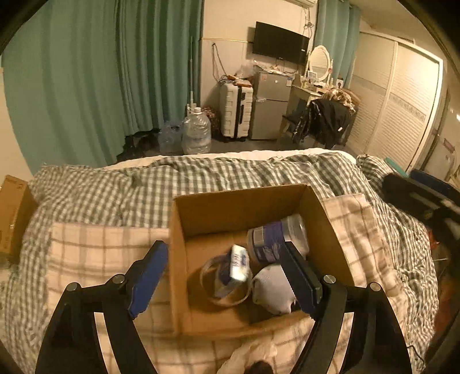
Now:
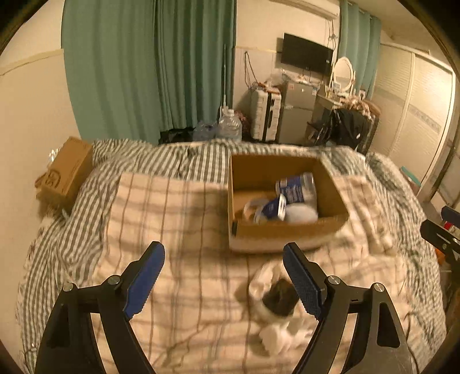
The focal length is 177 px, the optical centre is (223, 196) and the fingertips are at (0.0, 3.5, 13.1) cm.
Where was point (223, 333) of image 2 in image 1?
out of view
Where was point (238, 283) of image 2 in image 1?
[204, 368]
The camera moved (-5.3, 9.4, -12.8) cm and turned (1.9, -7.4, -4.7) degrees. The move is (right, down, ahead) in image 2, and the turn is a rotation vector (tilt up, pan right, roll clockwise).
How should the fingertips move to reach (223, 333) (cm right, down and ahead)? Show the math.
Same point in image 1: out of view, so can't triangulate
Estimated depth ≈ 21.1 cm
Right of the camera ≈ 0.0 cm
Down from the camera ≈ 21.2 cm
From the fingertips = (right, down, depth) - fingertips = (0.0, 21.2, 21.1) - (0.0, 3.5, 13.1) = (0.0, 17.7, 8.0) cm
Would the fingertips close on that exact spot? no
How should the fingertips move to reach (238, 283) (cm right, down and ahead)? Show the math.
Same point in image 1: (204, 368)
Lens distortion: too large to triangulate
Estimated depth ≈ 28.3 cm
Right of the camera ≈ 2.6 cm
Down from the camera ≈ 15.3 cm
From the fingertips = (right, down, depth) - fingertips = (2.6, 15.3, 28.3) - (0.0, 3.5, 13.1) = (2.6, 11.8, 15.2) cm
Would the fingertips close on that exact spot? no
